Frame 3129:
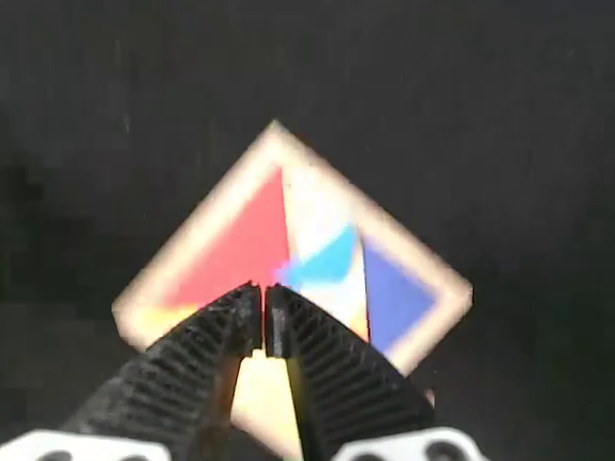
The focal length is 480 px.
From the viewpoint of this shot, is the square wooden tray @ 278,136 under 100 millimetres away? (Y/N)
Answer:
N.
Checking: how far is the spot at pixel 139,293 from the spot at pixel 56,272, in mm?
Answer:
43 millimetres.
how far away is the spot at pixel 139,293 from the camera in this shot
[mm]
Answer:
238 millimetres.
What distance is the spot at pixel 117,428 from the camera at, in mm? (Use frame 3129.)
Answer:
82 millimetres.
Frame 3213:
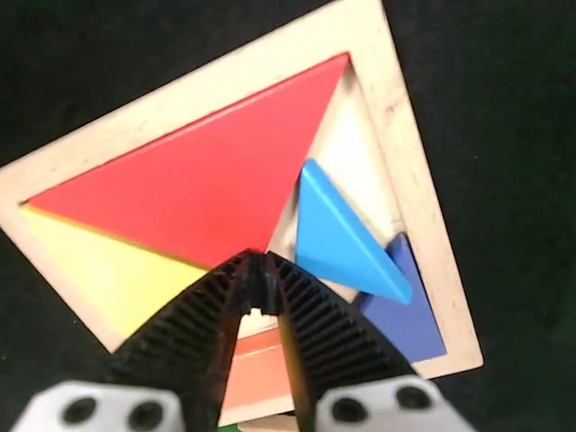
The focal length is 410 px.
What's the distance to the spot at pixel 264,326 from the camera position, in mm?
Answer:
156 millimetres.
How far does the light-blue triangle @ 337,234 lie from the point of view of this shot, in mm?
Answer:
128 millimetres.
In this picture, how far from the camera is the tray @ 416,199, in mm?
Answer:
124 millimetres.
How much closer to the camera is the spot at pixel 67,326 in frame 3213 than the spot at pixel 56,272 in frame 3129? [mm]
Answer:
74 millimetres.
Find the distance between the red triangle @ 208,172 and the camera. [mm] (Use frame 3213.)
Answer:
126 millimetres.
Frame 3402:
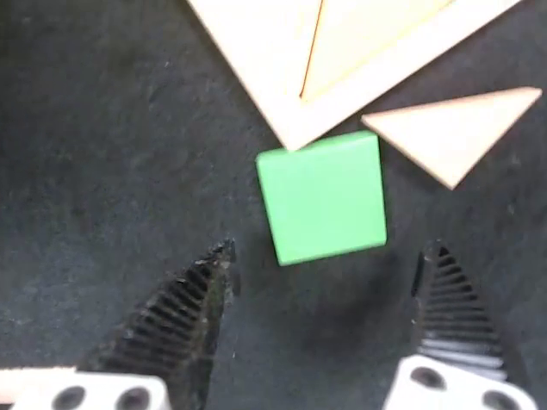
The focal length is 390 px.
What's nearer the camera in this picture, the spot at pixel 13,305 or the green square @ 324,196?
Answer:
The green square @ 324,196.
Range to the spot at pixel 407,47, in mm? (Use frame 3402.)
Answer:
115 millimetres.
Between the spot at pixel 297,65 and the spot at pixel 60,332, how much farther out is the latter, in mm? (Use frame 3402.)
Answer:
38 millimetres.
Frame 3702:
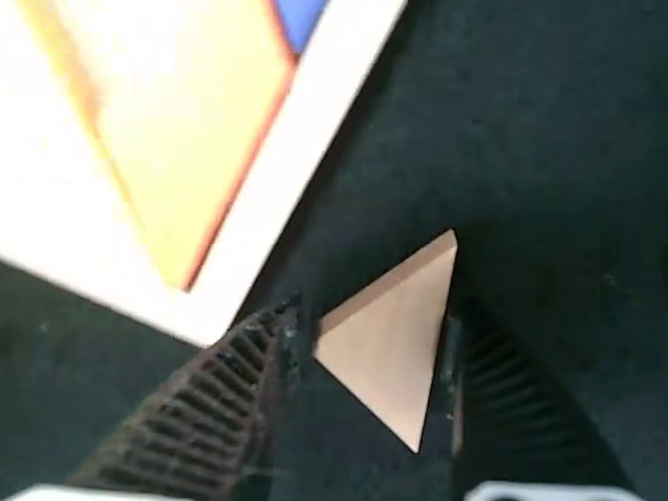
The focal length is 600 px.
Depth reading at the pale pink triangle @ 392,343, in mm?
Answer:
133 millimetres.
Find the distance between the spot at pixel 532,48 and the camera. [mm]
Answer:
109 millimetres.
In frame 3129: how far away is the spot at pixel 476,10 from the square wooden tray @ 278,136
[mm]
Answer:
109 millimetres.
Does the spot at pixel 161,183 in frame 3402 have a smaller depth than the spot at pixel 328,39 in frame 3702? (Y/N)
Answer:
N.
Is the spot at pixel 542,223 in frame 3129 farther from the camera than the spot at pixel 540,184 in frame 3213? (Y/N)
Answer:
Y.
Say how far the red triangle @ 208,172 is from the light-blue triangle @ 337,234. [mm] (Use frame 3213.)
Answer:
45 millimetres.
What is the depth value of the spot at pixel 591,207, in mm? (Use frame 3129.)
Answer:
244 millimetres.
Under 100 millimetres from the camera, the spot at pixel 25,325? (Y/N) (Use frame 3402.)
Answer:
N.
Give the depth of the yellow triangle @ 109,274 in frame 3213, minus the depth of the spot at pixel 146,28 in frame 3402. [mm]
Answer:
31 millimetres.
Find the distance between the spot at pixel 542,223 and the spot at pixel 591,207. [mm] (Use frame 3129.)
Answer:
25 millimetres.
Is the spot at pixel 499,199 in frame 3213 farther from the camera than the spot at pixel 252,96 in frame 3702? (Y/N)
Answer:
Y.
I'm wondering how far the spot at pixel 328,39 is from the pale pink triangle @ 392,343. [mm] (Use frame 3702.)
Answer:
66 millimetres.
